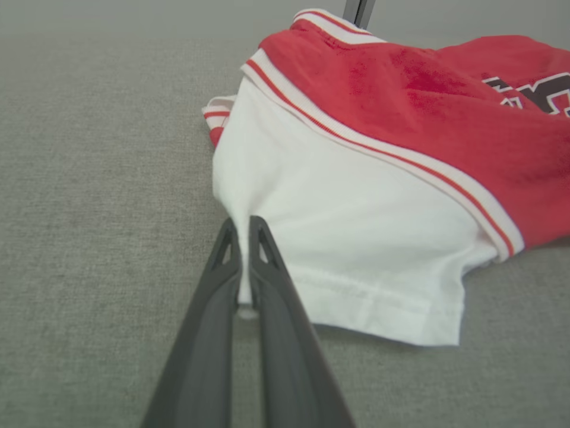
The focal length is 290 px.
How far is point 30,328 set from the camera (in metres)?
0.111

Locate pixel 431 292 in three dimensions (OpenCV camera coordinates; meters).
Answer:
(0.067, 0.036, 0.143)

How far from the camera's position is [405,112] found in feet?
0.585

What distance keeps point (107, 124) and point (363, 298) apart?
0.194 metres

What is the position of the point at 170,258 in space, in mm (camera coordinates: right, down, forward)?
(-54, 21, 136)

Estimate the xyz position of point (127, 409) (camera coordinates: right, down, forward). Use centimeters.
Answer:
(-5.8, 7.3, 10.3)

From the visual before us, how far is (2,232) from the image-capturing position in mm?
131

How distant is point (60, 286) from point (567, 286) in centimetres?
24.8

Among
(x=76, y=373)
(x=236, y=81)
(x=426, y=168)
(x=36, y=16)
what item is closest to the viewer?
(x=76, y=373)

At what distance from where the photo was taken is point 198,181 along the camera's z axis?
165 mm

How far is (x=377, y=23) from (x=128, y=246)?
2.534 ft

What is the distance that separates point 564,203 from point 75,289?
249 mm

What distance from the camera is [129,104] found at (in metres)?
0.207

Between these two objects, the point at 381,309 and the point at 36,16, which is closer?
the point at 381,309

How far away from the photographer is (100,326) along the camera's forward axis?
0.381 feet

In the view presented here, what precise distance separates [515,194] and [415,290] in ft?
0.260

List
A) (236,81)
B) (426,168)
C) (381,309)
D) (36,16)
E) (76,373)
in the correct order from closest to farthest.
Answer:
(76,373)
(381,309)
(426,168)
(236,81)
(36,16)

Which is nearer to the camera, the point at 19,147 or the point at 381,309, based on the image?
the point at 381,309

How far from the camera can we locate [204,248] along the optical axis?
0.141 meters

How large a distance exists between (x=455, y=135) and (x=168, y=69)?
232mm

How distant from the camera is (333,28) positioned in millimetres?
196

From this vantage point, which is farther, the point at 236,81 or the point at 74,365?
the point at 236,81

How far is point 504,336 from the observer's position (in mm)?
141
